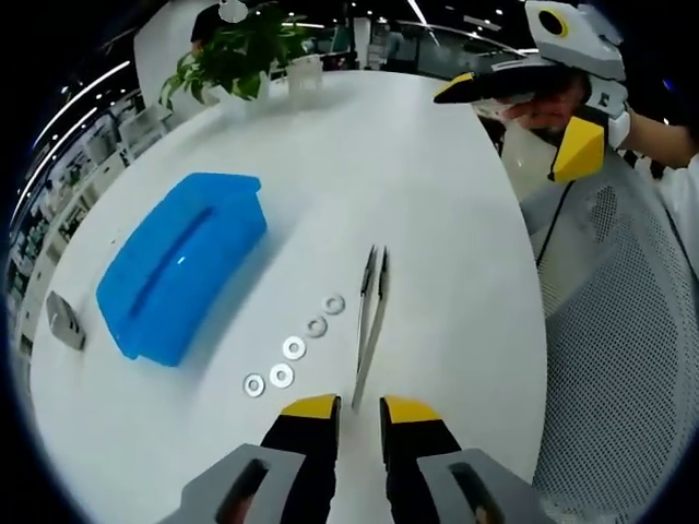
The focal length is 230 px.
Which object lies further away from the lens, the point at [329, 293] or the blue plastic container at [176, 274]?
The point at [329, 293].
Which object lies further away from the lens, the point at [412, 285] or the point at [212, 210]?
The point at [212, 210].
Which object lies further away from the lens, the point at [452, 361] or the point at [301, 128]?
The point at [301, 128].
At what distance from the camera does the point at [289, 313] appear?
15.7cm.
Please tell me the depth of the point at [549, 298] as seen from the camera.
17.2cm.
